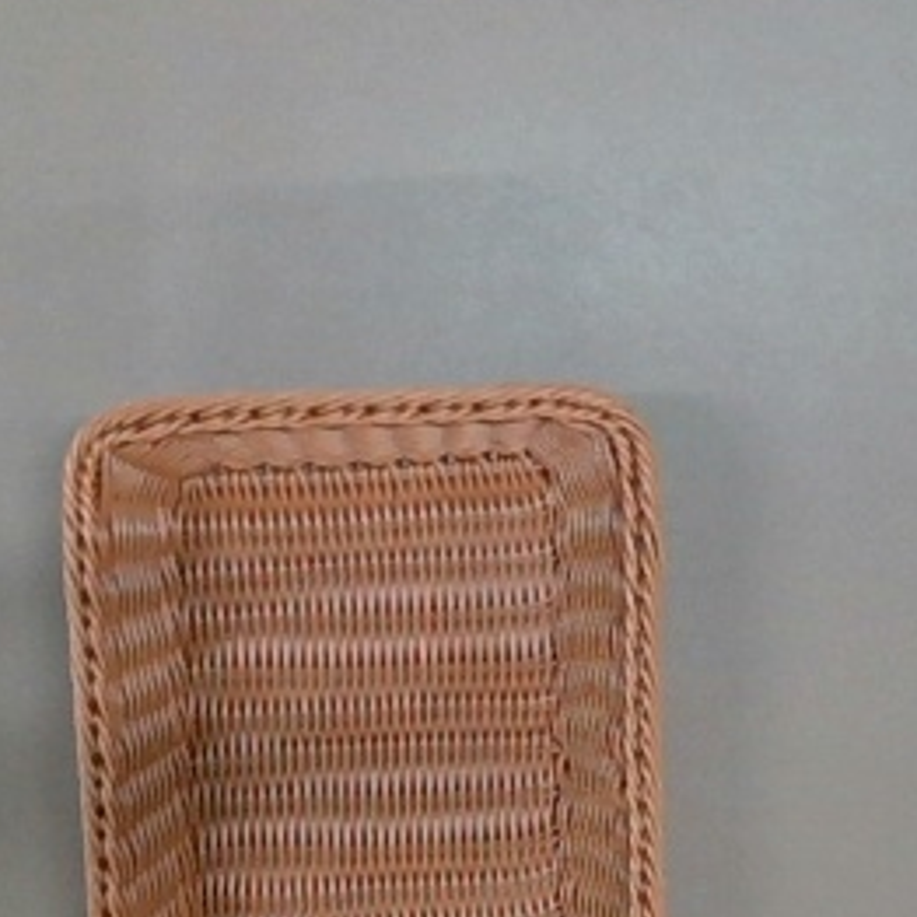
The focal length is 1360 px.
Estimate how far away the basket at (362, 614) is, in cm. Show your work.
True size ≈ 24.0 cm
Edges: (86, 794), (656, 769)
Size in the image = √((656 - 86)² + (794 - 769)²) = 571 px
Depth = focal length × true size / size in the image = 1360 × 24.0 / 571 = 57.2 cm
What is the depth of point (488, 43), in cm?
59.1
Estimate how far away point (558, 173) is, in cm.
59.9
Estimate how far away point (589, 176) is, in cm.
59.9
